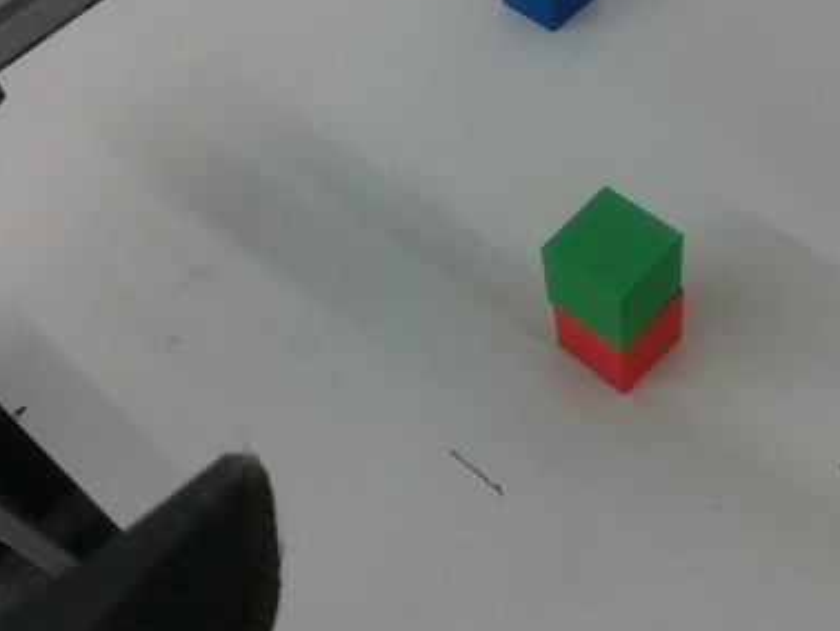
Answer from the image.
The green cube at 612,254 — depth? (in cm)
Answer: 47.5 cm.
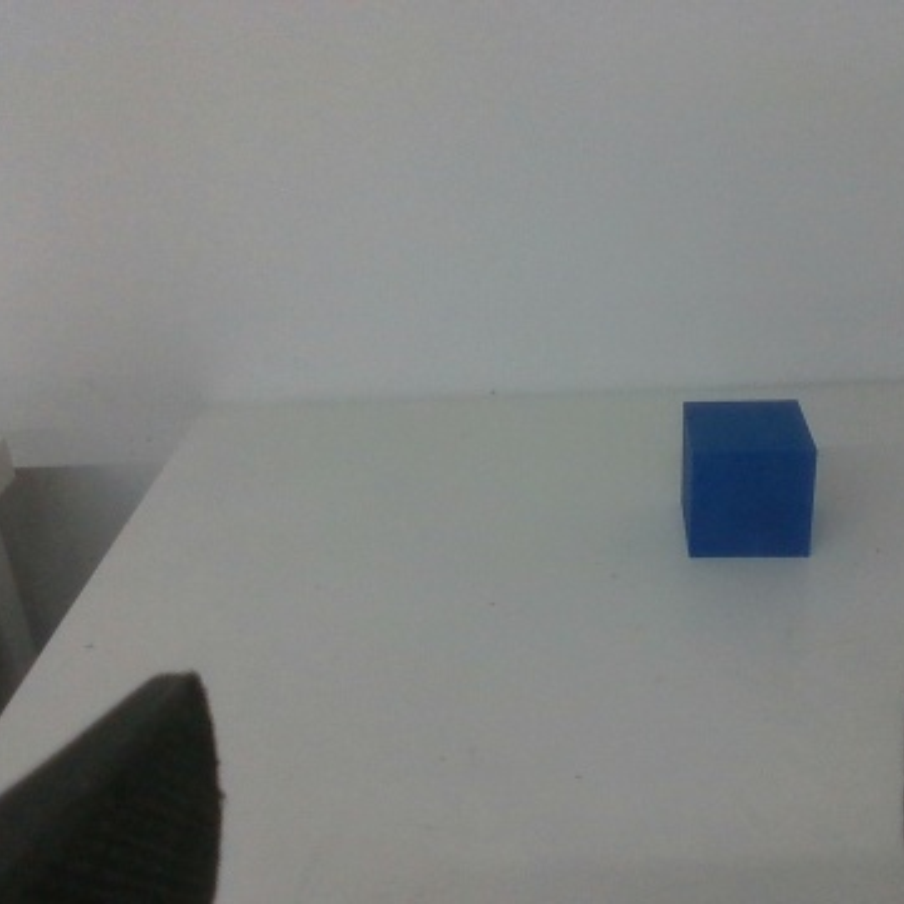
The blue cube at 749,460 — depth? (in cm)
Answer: 46.1 cm.
